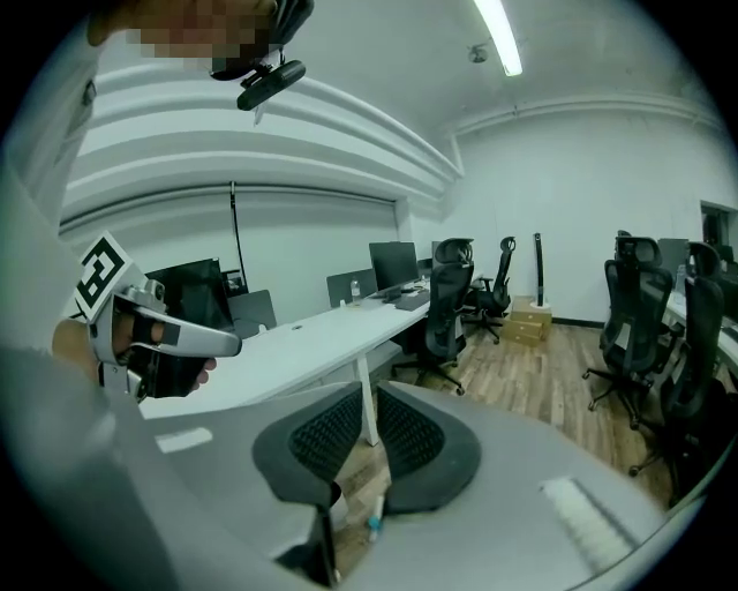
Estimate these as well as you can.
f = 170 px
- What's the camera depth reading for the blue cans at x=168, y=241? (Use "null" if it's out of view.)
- null
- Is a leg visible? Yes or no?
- Yes
